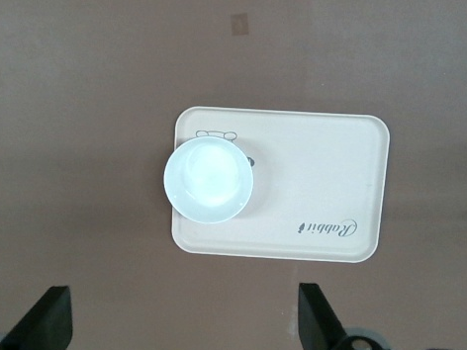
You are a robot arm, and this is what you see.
Teleop check — nudging the hand 20 cm forward, would it still be short of the bowl at (209, 179)?
A) No
B) Yes
=> B
How far to the left or right of where the gripper is pointing is the bowl at (209, 179)?
=> right 0.7 cm
